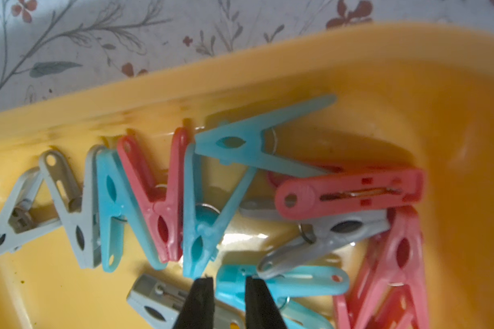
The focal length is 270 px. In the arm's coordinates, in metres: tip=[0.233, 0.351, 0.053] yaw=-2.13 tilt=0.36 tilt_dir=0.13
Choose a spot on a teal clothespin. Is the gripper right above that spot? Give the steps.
Teal clothespin: at (297, 279)
Spot straight below the gripper: (247, 242)
Gap right in the picture ≈ 0.023 m
Gap up in the picture ≈ -0.009 m
Picture right, in the arm's axes = (cos(yaw), sin(yaw)) = (cos(-2.13), sin(-2.13)) = (-0.531, -0.848)
Picture up, in the arm's axes = (-sin(yaw), cos(yaw)) = (0.848, -0.531)
Move = gap right · picture right + gap up · picture up = 0.023 · (-0.531, -0.848) + (-0.009) · (0.848, -0.531) = (-0.020, -0.015) m
Target = tip + move = (0.233, 0.351) + (-0.020, -0.015) = (0.213, 0.336) m
Length of the move = √((-0.020)² + (-0.015)²) = 0.025 m
Lined up (within 0.02 m)? 0.025 ≥ 0.02, so no
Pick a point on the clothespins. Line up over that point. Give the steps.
Clothespins: at (204, 223)
Spot straight below the gripper: (247, 242)
Gap right in the picture ≈ -0.017 m
Gap up in the picture ≈ 0.013 m
Picture right, in the arm's axes = (cos(yaw), sin(yaw)) = (cos(-2.13), sin(-2.13)) = (-0.531, -0.848)
Picture up, in the arm's axes = (-sin(yaw), cos(yaw)) = (0.848, -0.531)
Move = gap right · picture right + gap up · picture up = -0.017 · (-0.531, -0.848) + 0.013 · (0.848, -0.531) = (0.020, 0.008) m
Target = tip + move = (0.233, 0.351) + (0.020, 0.008) = (0.253, 0.359) m
Length of the move = √(0.020² + 0.008²) = 0.022 m
Lined up to begin with (within 0.02 m)? 0.022 ≥ 0.02, so no
